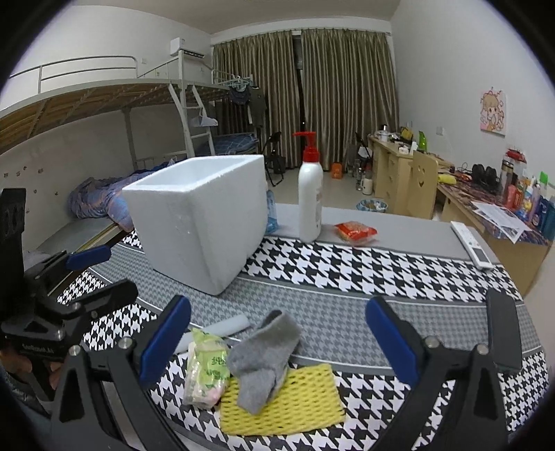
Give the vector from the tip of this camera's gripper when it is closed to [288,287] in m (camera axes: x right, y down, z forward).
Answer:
(0.013, 0.037, 0.172)

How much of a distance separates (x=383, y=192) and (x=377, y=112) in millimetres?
1645

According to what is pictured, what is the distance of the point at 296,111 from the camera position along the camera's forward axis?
3256 millimetres

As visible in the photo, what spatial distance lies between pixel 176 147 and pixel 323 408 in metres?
3.473

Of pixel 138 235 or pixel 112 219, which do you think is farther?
pixel 112 219

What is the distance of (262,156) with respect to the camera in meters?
0.329

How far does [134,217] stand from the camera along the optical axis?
11.00 inches

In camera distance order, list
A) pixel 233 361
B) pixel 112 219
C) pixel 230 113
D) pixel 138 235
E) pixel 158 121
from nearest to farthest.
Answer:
pixel 233 361 < pixel 138 235 < pixel 112 219 < pixel 158 121 < pixel 230 113

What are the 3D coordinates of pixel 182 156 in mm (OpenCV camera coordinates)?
(-1227, -1025, 2416)

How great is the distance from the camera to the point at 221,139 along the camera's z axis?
330.6cm

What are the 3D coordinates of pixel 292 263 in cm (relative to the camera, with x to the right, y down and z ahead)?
(2.4, 4.5, 34.7)

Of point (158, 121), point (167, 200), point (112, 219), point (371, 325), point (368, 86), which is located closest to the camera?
point (371, 325)

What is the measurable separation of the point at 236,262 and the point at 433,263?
348mm

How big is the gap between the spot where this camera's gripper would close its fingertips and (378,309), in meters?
0.061

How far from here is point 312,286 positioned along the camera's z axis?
299mm

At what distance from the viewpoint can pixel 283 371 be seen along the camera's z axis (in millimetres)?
170

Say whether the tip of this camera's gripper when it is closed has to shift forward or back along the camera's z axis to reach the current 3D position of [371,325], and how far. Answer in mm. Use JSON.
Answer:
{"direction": "back", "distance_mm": 32}

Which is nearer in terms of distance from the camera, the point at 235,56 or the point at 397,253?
the point at 397,253

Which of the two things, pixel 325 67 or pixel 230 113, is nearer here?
pixel 325 67

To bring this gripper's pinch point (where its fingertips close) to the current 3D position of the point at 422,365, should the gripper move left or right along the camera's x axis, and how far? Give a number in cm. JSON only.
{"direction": "right", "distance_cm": 5.3}

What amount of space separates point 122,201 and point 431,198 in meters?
1.817

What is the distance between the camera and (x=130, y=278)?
32.1 centimetres

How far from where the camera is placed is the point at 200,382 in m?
0.155

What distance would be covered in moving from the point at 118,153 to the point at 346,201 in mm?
2814

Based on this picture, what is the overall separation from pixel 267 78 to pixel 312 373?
4065mm

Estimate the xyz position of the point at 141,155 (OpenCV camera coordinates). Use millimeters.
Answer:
(-1784, -1044, 2206)

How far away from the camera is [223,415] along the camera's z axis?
13.8 cm
